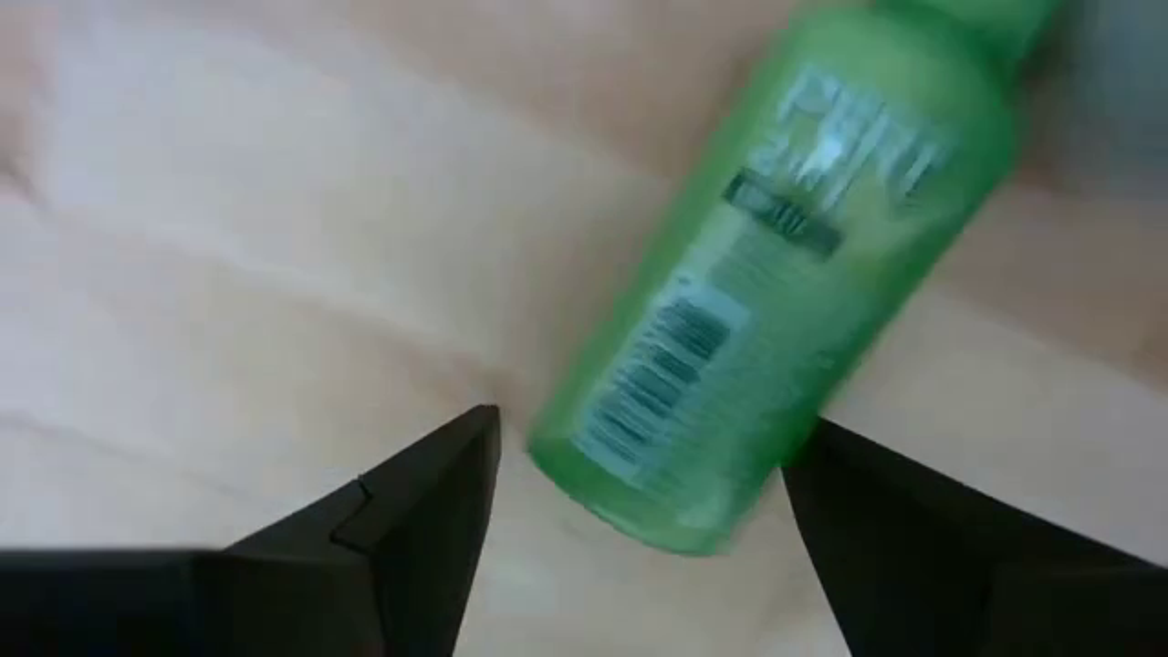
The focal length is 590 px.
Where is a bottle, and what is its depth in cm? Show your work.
Position in the image: (785, 274)
Opposite edges: (701, 162), (898, 308)
Apparent size = √((898 - 701)² + (308 - 162)²) = 245 px
Real size ≈ 3.3 cm
Distance from the camera = focal length · real size / apparent size = 590 · 3.3 / 245 = 7.9 cm
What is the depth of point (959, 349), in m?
0.105
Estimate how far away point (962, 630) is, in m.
0.062
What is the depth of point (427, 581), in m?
0.071
